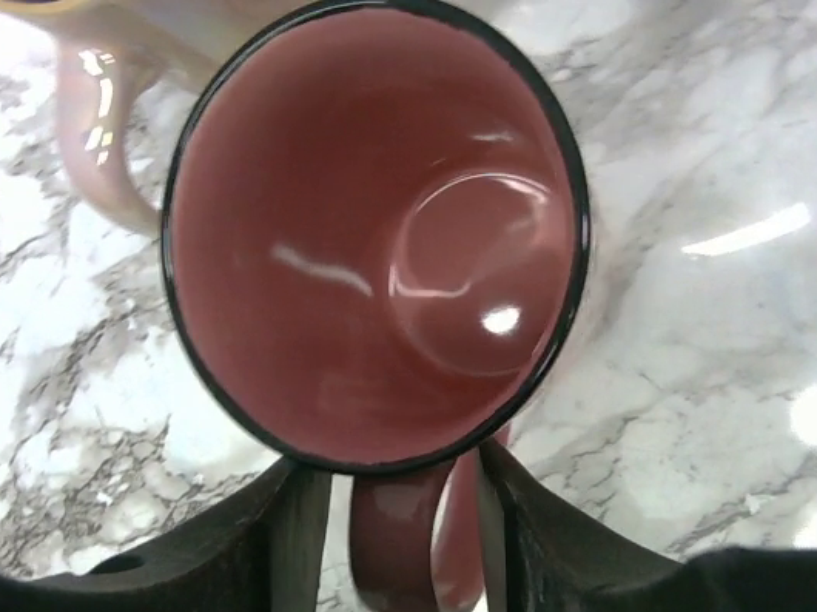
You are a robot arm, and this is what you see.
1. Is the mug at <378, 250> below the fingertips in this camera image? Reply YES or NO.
NO.
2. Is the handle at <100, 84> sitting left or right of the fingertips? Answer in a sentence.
To line up with the handle at <100, 84>, the gripper must shift left.
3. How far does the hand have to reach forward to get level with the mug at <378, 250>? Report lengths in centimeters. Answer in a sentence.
Along where the gripper points, the separation between its tips and the mug at <378, 250> is 4.5 centimeters.
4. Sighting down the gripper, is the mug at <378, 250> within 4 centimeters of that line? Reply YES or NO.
YES
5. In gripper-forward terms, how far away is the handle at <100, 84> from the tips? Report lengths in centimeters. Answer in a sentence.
The approach-axis offset between the TCP and the handle at <100, 84> is 6.2 centimeters.
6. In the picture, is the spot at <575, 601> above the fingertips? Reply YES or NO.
NO.
